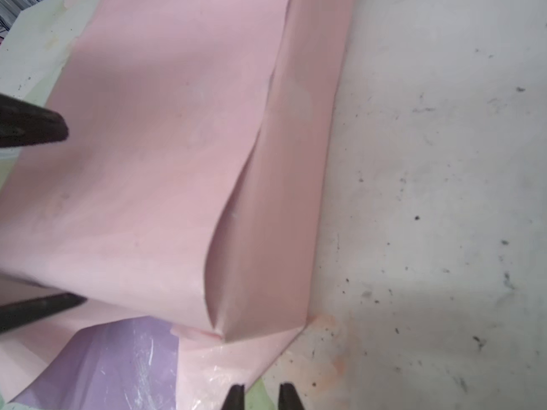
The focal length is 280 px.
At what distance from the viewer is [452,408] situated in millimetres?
103

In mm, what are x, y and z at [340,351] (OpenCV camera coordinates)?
(30, 63, 124)

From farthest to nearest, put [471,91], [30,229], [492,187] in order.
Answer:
[471,91]
[492,187]
[30,229]

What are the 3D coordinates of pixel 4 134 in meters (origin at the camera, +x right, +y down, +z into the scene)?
(-0.103, -0.025, 0.106)

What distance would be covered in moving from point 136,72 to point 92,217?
0.068 meters

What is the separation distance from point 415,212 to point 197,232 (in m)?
0.110

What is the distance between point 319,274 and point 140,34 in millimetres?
139

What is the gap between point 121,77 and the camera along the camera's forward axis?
0.132 meters

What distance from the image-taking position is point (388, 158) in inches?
6.20

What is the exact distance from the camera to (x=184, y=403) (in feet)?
0.446

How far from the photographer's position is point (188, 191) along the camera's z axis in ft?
0.281

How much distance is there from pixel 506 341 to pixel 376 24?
0.185m

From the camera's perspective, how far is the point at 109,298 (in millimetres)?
81

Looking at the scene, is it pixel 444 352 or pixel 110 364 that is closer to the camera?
pixel 444 352

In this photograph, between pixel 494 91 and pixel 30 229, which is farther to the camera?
pixel 494 91

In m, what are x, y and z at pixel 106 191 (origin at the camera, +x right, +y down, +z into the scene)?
(-0.060, -0.004, 0.100)

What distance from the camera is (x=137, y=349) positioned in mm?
160

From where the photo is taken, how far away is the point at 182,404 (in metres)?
0.136

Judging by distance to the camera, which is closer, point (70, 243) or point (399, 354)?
point (70, 243)

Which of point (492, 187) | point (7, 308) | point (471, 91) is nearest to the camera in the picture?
point (7, 308)

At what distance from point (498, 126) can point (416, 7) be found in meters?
0.096

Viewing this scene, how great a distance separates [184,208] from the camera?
0.083 meters

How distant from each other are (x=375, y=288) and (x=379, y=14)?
0.171 m
